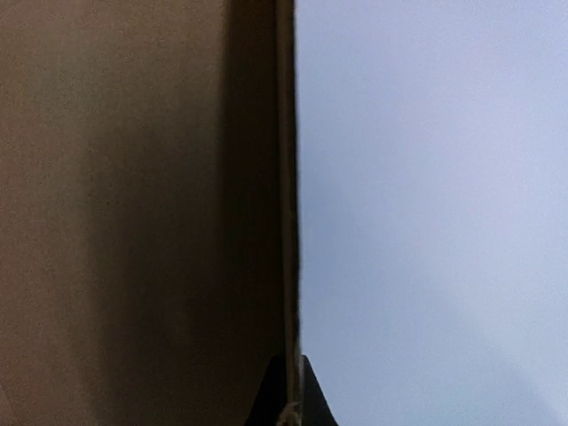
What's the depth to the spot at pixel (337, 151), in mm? About 431 mm
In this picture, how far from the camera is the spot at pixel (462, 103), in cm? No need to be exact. About 35 cm
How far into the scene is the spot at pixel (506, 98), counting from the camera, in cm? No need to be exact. About 32 cm
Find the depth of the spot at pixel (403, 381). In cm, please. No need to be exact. About 41 cm
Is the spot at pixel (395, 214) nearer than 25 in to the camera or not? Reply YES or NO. YES
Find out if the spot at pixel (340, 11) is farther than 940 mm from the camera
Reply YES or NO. NO
